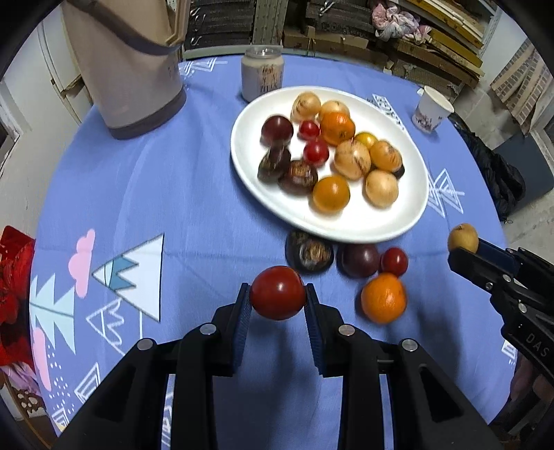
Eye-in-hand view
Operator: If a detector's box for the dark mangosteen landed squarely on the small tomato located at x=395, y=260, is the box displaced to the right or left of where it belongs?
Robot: right
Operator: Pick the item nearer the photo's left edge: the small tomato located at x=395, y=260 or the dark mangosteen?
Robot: the dark mangosteen
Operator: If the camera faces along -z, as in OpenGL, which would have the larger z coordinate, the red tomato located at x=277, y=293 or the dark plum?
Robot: the red tomato
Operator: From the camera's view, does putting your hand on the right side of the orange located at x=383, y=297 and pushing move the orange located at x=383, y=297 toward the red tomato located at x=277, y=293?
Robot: yes
